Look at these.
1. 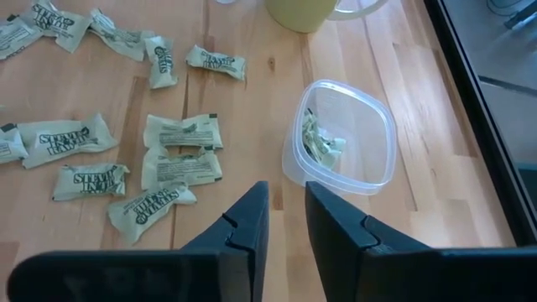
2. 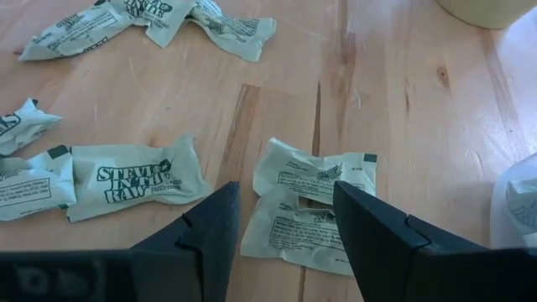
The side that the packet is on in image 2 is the left.
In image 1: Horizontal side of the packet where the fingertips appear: right
